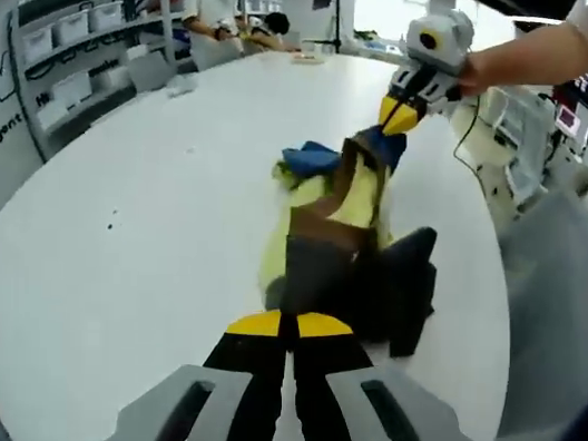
When the point at [201, 42] and the point at [453, 256] are compared by camera distance, the farther is the point at [201, 42].
Of the point at [189, 306] and the point at [435, 179], the one farther from the camera is the point at [435, 179].
In this photo, of the point at [334, 95] and the point at [468, 232], the more distant one is the point at [334, 95].
The depth of the point at [217, 28] is 981 mm.
The distance of the point at [201, 42] from the point at [189, 306] is about 1497 mm.
